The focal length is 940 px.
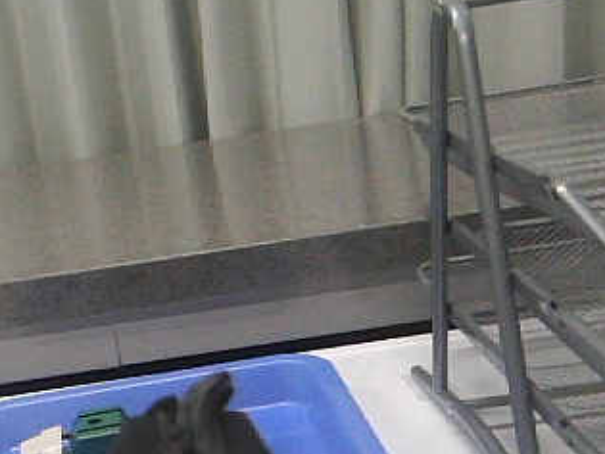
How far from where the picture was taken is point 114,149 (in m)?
1.313

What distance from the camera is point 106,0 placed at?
1270 mm

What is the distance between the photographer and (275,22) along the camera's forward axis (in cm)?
126.9

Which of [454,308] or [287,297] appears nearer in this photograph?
[454,308]

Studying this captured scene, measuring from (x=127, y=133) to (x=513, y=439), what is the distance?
87.3 cm

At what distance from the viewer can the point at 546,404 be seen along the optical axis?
0.464 meters

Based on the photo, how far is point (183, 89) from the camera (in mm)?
1299

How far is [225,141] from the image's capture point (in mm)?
1278

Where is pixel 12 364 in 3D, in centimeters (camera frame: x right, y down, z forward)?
(-23.6, 11.2, 74.4)

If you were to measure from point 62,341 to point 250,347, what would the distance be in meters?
0.154

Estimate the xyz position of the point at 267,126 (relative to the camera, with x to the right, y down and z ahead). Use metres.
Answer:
(-0.049, -0.141, 1.326)

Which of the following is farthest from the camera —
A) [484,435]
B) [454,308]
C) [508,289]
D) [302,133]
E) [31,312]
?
[302,133]

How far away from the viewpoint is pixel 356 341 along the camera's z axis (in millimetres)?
782

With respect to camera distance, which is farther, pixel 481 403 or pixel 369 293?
pixel 369 293

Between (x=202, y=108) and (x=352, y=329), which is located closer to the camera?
(x=352, y=329)

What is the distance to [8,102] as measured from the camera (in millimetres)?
1280

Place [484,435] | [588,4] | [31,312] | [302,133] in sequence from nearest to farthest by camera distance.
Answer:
[484,435]
[31,312]
[302,133]
[588,4]

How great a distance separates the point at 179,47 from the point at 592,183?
845mm

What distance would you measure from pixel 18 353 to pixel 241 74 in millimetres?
661

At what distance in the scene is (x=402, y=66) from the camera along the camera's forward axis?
133.2 cm

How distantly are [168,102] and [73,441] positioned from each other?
802mm

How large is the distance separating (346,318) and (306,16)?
0.615 m

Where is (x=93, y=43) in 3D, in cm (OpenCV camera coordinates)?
(-28.5, -25.1, 126.9)
